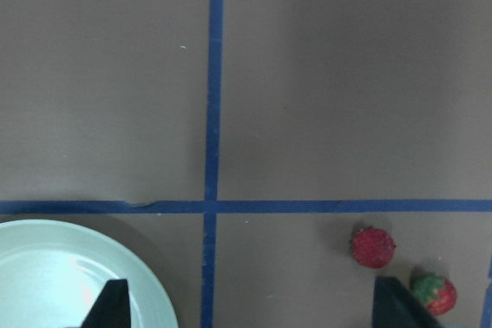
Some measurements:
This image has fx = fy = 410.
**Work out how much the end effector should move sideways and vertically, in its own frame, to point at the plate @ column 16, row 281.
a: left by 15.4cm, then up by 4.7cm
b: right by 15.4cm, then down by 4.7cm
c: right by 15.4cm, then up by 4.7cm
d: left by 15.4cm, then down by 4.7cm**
d

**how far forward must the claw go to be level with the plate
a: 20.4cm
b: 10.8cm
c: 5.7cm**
b

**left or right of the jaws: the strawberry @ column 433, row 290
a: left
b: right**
b

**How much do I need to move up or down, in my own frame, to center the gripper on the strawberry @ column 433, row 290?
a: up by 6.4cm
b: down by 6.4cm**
b

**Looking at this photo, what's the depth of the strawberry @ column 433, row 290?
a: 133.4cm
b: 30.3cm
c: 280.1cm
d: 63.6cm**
b

